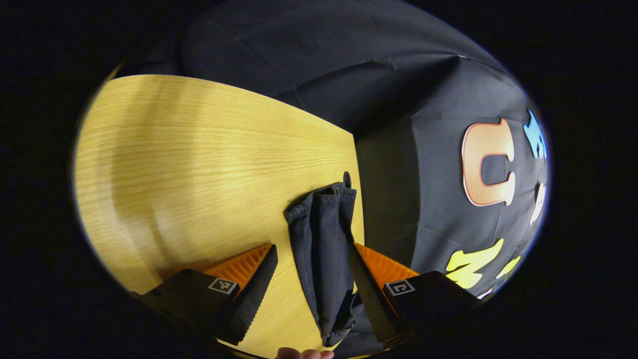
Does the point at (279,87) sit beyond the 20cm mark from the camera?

Yes

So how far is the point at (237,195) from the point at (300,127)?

The point at (237,195) and the point at (300,127) are 16cm apart.

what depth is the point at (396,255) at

The camera sees the point at (396,255) at a depth of 48cm.

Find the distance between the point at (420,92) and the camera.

The range from the camera to the point at (420,92) is 35cm.

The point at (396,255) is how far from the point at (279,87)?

The real-world distance between the point at (279,87) and the point at (396,255) is approximately 80cm.

